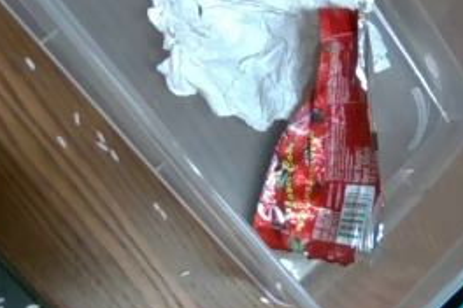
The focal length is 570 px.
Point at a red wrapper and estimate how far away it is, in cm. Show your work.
Location: (320, 198)
Opposite edges: (307, 254), (363, 48)
Apparent span = sqrt((363 - 307)**2 + (254 - 48)**2) = 213 px
Real span ~ 11.1 cm
Distance from the camera = focal length * real span / apparent span = 570 * 11.1 / 213 = 29.7 cm
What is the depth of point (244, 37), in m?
0.30
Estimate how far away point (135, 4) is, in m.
0.29
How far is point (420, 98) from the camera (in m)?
0.36
